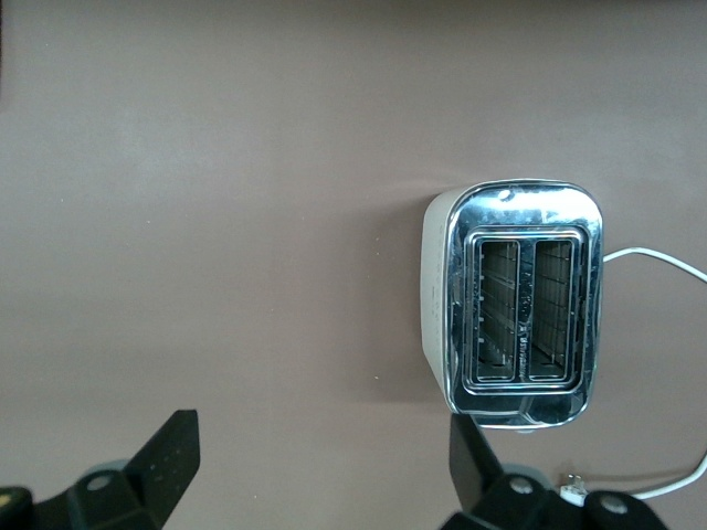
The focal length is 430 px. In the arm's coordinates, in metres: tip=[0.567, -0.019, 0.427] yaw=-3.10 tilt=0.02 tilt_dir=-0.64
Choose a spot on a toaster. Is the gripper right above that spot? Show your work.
Toaster: at (523, 298)
Spot straight below the gripper: (350, 277)
Offset right in the picture ≈ 0.172 m
Offset up in the picture ≈ -0.001 m
Picture right, in the arm's axes = (cos(yaw), sin(yaw)) = (cos(-3.10), sin(-3.10)) = (-0.999, -0.042)
Picture up, in the arm's axes = (-sin(yaw), cos(yaw)) = (0.042, -0.999)
Move = offset right × picture right + offset up × picture up = 0.172 × (-0.999, -0.042) + (-0.001) × (0.042, -0.999) = (-0.172, -0.006) m
New position = tip + move = (0.567, -0.019) + (-0.172, -0.006) = (0.395, -0.025) m
Length of the move = √((-0.172)² + (-0.006)²) = 0.172 m
Lined up (within 0.02 m)? 0.172 ≥ 0.02, so no
